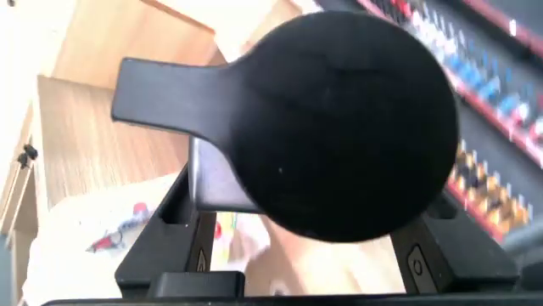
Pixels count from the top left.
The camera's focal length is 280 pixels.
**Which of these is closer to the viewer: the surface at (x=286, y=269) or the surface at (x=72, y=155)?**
surface at (x=72, y=155)

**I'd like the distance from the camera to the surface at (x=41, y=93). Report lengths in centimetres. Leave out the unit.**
56.0

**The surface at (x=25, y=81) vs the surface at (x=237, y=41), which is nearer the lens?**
surface at (x=25, y=81)

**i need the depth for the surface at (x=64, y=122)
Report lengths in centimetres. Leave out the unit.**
54.7

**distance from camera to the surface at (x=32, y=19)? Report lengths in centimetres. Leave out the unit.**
54.0

